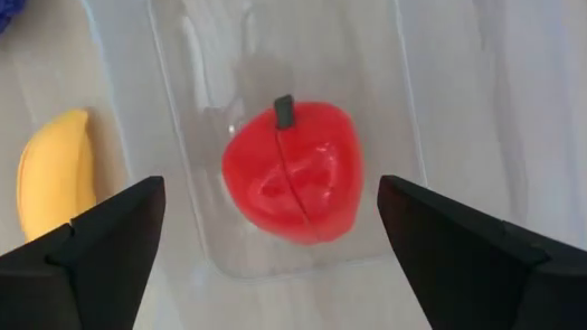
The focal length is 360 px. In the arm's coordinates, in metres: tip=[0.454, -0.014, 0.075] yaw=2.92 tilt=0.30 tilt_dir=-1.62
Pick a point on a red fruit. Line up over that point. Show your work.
Red fruit: pixel (294, 170)
Where the gripper would land: (273, 182)
Offset right in the picture ≈ 0.007 m
Offset up in the picture ≈ 0.005 m
Picture right, in the arm's axes = (cos(yaw), sin(yaw)) = (cos(2.92), sin(2.92)) = (-0.976, 0.220)
Picture up, in the arm's axes = (-sin(yaw), cos(yaw)) = (-0.220, -0.976)
Move = offset right * picture right + offset up * picture up = 0.007 * (-0.976, 0.220) + 0.005 * (-0.220, -0.976) = (-0.008, -0.003) m
Goal = tip + move = (0.454, -0.014) + (-0.008, -0.003) = (0.446, -0.017) m
Distance to move = sqrt((-0.008)^2 + (-0.003)^2) = 0.009 m
Lined up before moving (within 0.02 m)? 0.009 < 0.02, so yes
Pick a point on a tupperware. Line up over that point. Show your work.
Tupperware: pixel (171, 39)
Where the gripper would land: (273, 182)
Offset right in the picture ≈ -0.050 m
Offset up in the picture ≈ 0.061 m
Picture right, in the arm's axes = (cos(yaw), sin(yaw)) = (cos(2.92), sin(2.92)) = (-0.976, 0.220)
Picture up, in the arm's axes = (-sin(yaw), cos(yaw)) = (-0.220, -0.976)
Move = offset right * picture right + offset up * picture up = -0.050 * (-0.976, 0.220) + 0.061 * (-0.220, -0.976) = (0.035, -0.071) m
Goal = tip + move = (0.454, -0.014) + (0.035, -0.071) = (0.489, -0.085) m
Distance to move = sqrt(0.035^2 + (-0.071)^2) = 0.079 m
Lined up before moving (within 0.02 m)? 0.079 >= 0.02, so no
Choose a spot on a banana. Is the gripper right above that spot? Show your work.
Banana: pixel (56, 170)
Where the gripper would land: (273, 182)
Offset right in the picture ≈ -0.095 m
Offset up in the picture ≈ -0.001 m
Picture right, in the arm's axes = (cos(yaw), sin(yaw)) = (cos(2.92), sin(2.92)) = (-0.976, 0.220)
Picture up, in the arm's axes = (-sin(yaw), cos(yaw)) = (-0.220, -0.976)
Move = offset right * picture right + offset up * picture up = -0.095 * (-0.976, 0.220) + (-0.001) * (-0.220, -0.976) = (0.093, -0.020) m
Goal = tip + move = (0.454, -0.014) + (0.093, -0.020) = (0.547, -0.034) m
Distance to move = sqrt(0.093^2 + (-0.020)^2) = 0.095 m
Lined up (within 0.02 m)? 0.095 >= 0.02, so no
